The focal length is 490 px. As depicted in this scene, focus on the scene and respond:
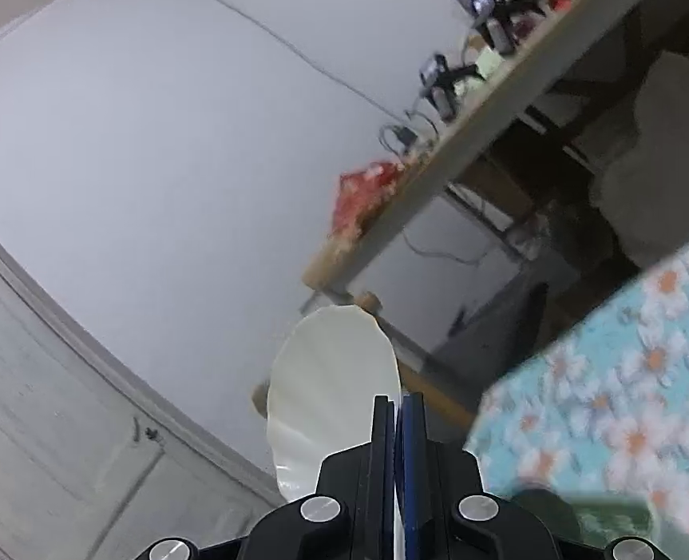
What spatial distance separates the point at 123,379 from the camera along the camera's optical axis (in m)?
1.607

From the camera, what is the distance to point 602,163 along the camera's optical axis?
1.071 m

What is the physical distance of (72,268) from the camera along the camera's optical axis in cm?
152.4

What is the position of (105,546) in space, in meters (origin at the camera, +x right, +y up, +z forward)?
(-0.870, -0.914, 1.395)

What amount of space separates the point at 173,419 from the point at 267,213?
33.76 inches

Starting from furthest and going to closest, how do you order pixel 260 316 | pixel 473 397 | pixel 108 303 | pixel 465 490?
pixel 260 316 > pixel 108 303 > pixel 473 397 > pixel 465 490

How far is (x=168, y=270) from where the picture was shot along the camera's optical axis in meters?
1.663

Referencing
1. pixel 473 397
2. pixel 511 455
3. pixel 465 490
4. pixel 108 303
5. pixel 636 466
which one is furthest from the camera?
pixel 108 303

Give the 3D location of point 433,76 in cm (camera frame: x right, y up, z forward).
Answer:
(21.4, 51.3, 114.6)

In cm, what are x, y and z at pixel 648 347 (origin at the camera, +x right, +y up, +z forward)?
(23.8, -5.3, 33.1)

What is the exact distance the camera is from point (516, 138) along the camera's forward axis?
5.359ft

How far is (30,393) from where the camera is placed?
1.507 metres

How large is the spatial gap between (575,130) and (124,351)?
1.717 metres

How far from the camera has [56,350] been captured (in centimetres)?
161.2

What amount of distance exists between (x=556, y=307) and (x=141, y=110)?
1.801 m

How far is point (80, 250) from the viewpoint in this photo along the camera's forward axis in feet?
5.115

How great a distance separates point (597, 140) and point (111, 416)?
1.806m

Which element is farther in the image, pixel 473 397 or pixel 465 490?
pixel 473 397

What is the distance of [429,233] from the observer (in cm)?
165.4

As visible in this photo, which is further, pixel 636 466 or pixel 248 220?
pixel 248 220

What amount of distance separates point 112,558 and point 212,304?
3.260 ft

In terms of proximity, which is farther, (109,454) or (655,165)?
(109,454)

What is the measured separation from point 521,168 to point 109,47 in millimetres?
1906
